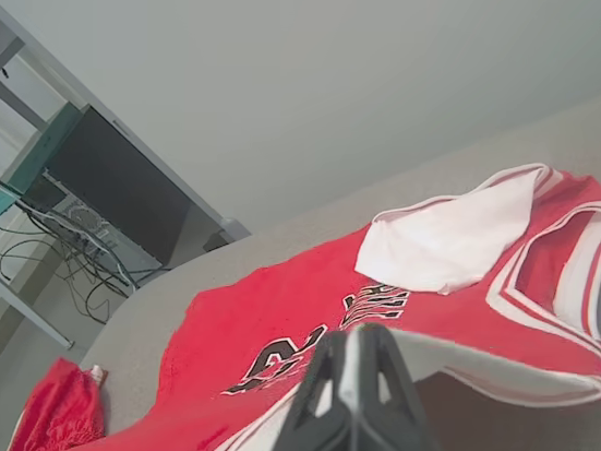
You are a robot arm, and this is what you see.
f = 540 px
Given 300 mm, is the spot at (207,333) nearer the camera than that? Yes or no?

No

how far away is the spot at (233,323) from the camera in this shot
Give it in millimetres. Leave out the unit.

518

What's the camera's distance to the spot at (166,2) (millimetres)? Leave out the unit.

802

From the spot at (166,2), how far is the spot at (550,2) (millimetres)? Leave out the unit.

507

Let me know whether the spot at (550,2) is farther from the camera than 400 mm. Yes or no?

Yes

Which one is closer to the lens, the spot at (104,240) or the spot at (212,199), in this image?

spot at (212,199)

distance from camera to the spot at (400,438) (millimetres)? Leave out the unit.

74

